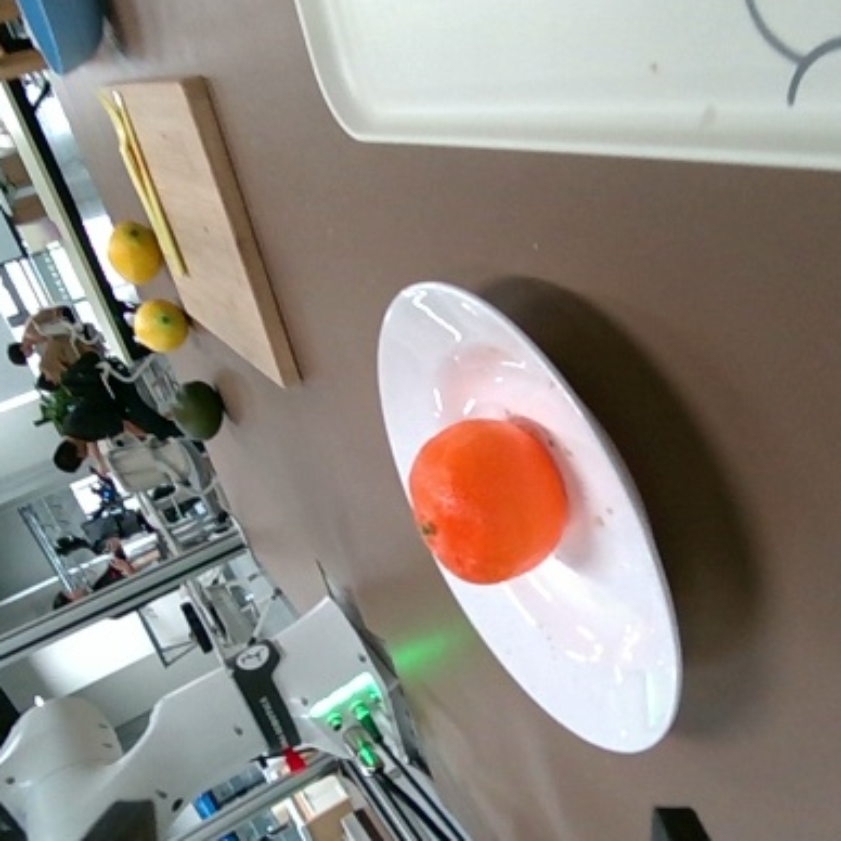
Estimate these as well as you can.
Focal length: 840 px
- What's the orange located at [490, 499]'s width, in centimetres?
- It's about 6.6cm across.
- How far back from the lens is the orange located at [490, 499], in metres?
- About 0.344m.
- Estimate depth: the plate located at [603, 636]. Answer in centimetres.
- The camera is 37.9cm from the plate located at [603, 636].
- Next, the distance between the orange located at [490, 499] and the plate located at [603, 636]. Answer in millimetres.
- Estimated: 88mm.
